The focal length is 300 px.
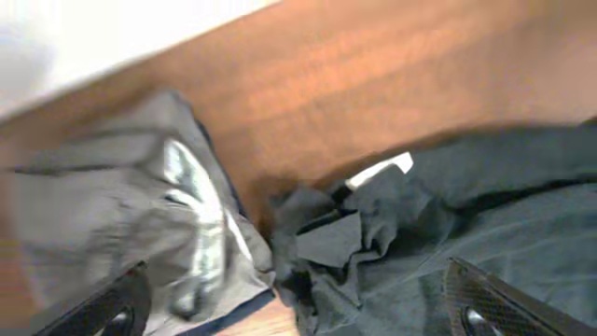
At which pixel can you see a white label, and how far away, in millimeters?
(379, 170), 357 millimeters

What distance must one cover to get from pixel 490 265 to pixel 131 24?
50.4 centimetres

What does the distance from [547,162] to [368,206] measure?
0.194 meters

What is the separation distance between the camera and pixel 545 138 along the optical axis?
1.072 feet

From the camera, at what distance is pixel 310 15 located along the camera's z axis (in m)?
0.392

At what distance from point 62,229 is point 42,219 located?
0.030 meters

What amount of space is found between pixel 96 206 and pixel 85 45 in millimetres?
203

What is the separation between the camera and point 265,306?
0.388m

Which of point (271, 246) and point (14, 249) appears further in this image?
point (14, 249)

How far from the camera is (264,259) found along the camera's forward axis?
34.9 centimetres

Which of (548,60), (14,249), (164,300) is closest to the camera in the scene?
(164,300)

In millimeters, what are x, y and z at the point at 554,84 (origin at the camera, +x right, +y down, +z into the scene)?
(289, -95, 340)

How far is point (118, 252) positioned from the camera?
1.146 feet

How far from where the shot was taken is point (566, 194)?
0.311 metres

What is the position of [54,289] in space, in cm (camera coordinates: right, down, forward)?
(-28.8, 14.2, 35.2)

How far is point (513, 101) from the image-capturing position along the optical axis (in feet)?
1.137

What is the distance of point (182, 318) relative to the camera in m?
0.287

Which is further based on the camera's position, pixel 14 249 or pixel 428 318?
pixel 14 249
